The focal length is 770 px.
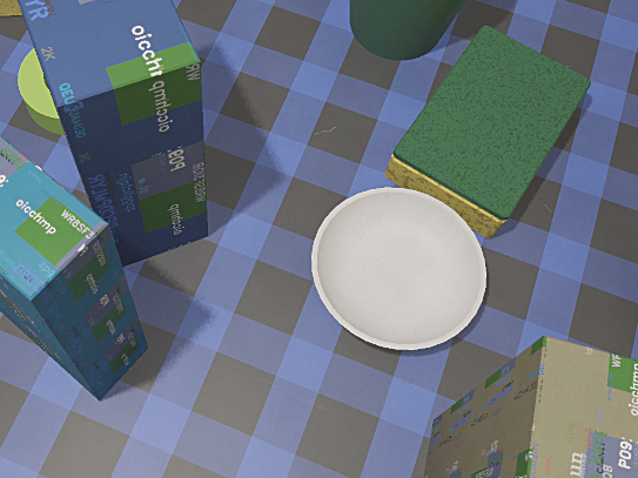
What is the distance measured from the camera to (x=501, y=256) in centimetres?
46.3

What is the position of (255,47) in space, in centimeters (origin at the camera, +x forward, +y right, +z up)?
(50.5, -4.2, 12.6)

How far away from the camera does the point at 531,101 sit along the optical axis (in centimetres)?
47.0

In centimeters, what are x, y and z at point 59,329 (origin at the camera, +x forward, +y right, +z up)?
(29.1, -10.1, -3.5)

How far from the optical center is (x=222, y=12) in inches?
20.24

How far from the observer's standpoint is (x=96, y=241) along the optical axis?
0.27 meters

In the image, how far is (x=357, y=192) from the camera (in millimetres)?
470

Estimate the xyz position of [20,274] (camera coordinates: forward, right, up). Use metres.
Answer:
(0.256, -0.102, -0.012)

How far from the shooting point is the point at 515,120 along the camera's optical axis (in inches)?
18.25

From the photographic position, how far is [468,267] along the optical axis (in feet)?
1.45

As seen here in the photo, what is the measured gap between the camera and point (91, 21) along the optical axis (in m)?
0.30

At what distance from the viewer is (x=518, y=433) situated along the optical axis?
0.28 meters
